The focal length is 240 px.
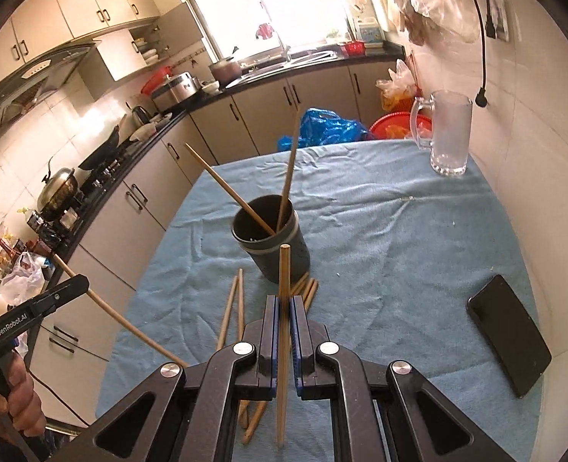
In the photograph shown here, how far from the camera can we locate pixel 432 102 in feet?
0.990

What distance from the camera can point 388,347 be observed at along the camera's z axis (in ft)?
0.744

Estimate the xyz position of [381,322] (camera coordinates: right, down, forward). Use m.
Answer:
(0.118, 0.109, 0.249)

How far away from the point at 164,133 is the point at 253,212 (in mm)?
1268

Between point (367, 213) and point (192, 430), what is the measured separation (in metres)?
0.369

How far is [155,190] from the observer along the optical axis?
114.9cm

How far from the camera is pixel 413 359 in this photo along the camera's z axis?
0.674 ft

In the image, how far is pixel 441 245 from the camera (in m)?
0.284

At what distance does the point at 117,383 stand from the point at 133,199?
965 millimetres

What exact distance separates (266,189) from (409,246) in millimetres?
308

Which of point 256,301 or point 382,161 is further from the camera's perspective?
point 382,161

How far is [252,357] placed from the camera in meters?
0.074

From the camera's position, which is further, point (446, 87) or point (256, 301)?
point (446, 87)

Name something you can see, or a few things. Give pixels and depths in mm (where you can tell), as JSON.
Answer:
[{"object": "dark cup", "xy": [273, 244], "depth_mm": 263}, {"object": "glass mug", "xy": [449, 134]}, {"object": "chopstick", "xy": [284, 267]}, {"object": "blue-covered table", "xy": [399, 244], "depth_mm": 308}, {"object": "black phone", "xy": [510, 332]}]

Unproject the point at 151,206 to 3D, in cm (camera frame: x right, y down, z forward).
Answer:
(-71.3, -13.9, 111.5)

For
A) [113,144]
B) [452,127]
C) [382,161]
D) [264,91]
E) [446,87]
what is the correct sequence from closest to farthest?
[452,127], [382,161], [446,87], [113,144], [264,91]

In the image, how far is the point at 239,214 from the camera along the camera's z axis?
299mm

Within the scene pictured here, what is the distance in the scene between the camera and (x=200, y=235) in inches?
18.12
